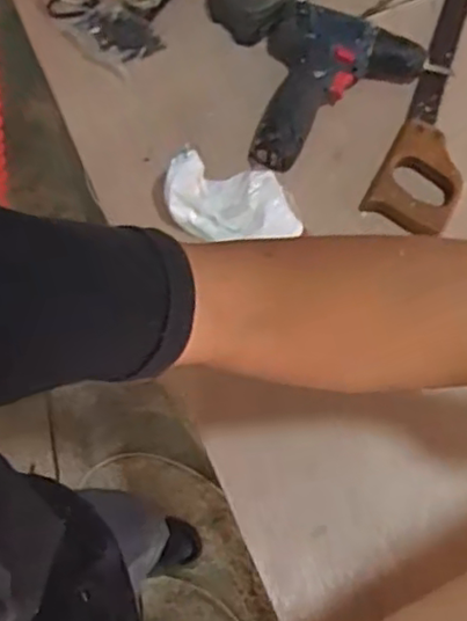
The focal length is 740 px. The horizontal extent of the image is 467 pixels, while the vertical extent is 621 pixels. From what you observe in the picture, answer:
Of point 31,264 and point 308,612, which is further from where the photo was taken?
point 308,612

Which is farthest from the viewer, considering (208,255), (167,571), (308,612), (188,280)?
(167,571)

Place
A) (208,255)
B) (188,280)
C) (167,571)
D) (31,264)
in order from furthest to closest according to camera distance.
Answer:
(167,571), (208,255), (188,280), (31,264)

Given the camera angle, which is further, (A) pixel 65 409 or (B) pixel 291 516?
(A) pixel 65 409

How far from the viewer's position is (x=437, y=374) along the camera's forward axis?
359 millimetres

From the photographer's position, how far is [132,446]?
1.541m

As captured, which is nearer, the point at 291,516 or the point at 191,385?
the point at 291,516

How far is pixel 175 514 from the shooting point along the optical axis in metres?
1.474

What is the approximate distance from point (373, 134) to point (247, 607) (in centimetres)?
97.3

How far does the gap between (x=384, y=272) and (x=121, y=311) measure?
0.407ft

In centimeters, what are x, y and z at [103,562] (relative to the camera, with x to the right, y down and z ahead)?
(-10.8, 21.1, 59.7)

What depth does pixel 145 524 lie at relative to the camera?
862 millimetres

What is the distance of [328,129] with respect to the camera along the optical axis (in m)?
0.862

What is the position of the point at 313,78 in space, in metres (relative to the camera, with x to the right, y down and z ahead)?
(0.085, -0.249, 0.827)

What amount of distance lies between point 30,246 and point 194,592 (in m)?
1.278

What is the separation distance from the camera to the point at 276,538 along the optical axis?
2.414 ft

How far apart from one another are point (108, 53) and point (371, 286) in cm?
62.6

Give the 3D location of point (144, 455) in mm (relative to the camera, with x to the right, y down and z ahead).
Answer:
(-186, 304, 1513)

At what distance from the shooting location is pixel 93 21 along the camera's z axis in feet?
2.873

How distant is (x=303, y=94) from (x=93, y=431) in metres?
0.940

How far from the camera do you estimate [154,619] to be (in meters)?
1.422

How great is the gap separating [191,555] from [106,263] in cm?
126.4

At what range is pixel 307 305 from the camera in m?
0.348
